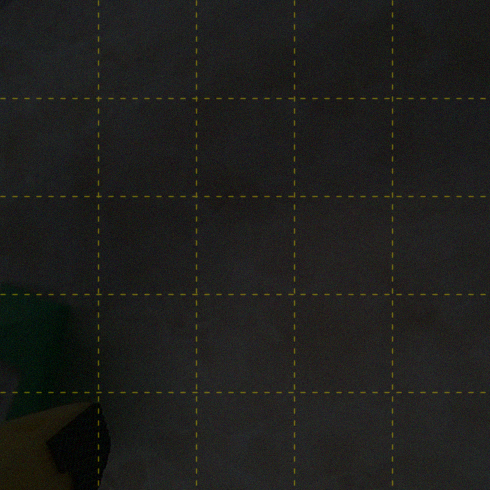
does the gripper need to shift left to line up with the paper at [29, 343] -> yes
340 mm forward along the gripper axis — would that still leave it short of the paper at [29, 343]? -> no
